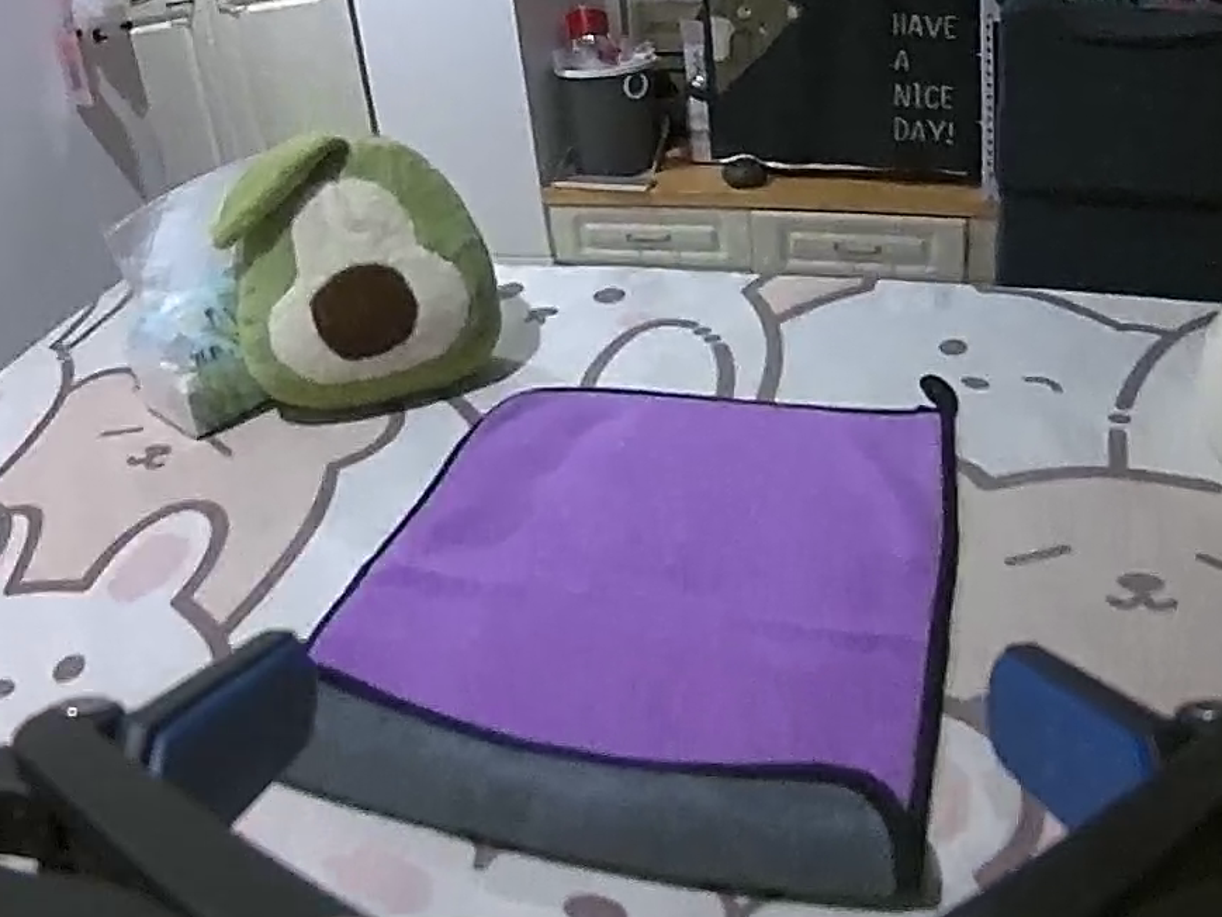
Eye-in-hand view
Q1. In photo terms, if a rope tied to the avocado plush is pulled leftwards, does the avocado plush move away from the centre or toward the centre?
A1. Away from the centre.

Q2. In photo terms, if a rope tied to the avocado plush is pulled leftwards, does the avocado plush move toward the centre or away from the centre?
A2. Away from the centre.

